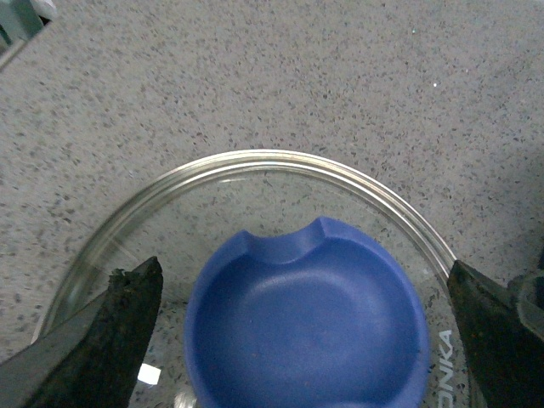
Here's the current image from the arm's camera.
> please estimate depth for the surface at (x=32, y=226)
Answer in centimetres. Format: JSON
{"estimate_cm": 13.7}
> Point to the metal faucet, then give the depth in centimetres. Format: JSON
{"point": null, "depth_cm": null}
